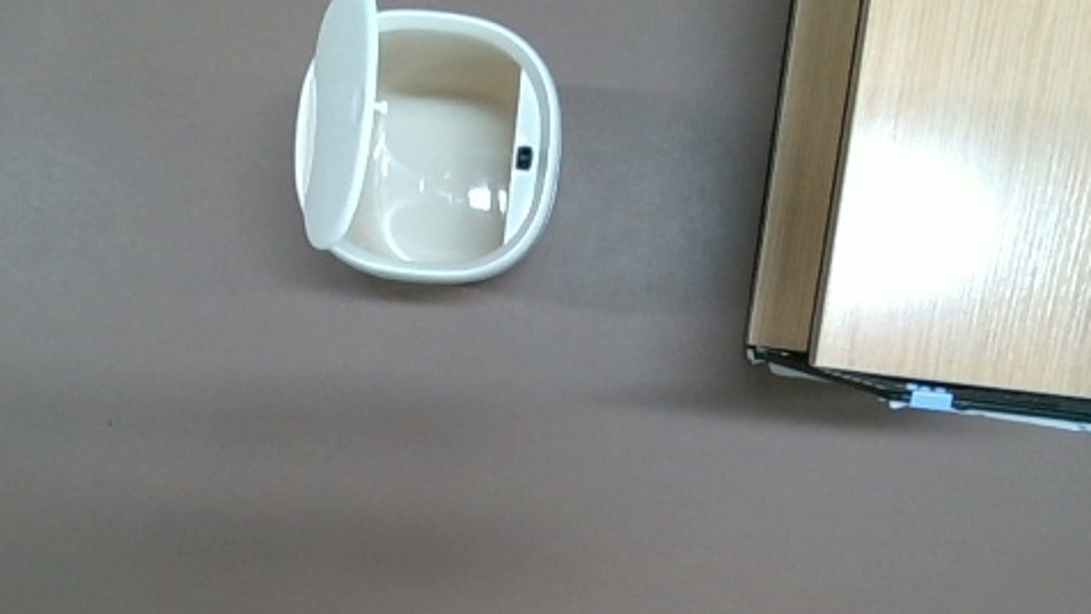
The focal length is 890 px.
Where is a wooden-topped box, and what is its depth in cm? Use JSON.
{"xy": [1000, 120], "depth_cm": 40.4}
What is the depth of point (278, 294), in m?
0.584
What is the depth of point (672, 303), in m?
0.579
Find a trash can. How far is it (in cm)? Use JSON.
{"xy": [429, 161], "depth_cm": 56.6}
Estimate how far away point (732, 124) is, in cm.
56.2
